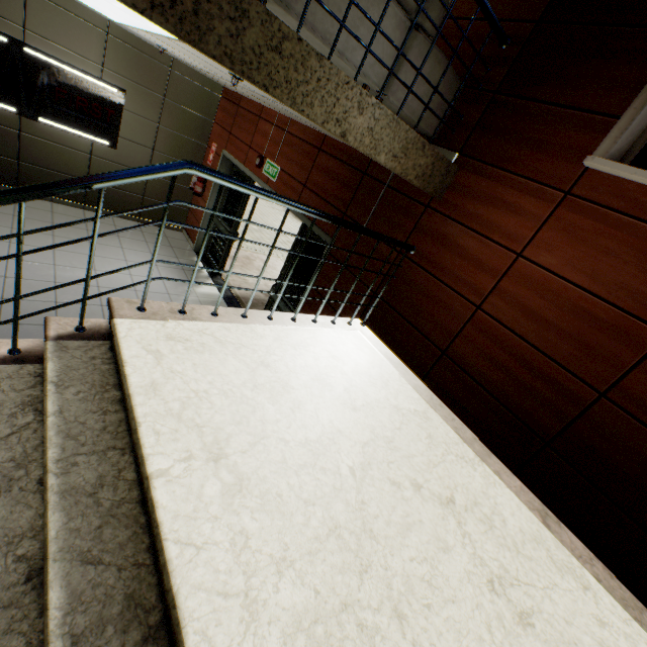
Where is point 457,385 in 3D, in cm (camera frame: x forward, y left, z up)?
(283, -117, -54)

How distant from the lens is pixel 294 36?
5.43 feet

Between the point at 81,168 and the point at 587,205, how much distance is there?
798cm

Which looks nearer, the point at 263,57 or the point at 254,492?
the point at 254,492

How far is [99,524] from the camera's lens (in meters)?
1.23

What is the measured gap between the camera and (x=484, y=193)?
8.97 feet

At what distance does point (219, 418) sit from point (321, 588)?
86 cm

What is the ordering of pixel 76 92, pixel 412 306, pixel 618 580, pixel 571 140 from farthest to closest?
pixel 76 92 > pixel 412 306 > pixel 571 140 > pixel 618 580

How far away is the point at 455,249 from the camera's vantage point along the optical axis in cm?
290

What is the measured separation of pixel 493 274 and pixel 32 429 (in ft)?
10.3

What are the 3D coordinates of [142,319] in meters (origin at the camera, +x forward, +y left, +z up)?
(2.02, 1.13, 0.02)

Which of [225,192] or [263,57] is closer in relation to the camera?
[263,57]

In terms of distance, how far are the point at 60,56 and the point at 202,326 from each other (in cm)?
635

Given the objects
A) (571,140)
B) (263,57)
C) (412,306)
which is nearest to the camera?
(263,57)

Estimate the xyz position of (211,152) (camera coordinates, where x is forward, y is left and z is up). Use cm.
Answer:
(699, 241, 370)

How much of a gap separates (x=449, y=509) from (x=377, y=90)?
2.90m

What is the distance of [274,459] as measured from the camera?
161 centimetres

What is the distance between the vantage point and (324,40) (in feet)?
6.70

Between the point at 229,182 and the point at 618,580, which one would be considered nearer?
the point at 229,182

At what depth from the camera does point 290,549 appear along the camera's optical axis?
50.9 inches

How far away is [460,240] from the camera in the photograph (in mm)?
2869

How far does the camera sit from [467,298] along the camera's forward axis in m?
2.80

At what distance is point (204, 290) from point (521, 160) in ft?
17.5
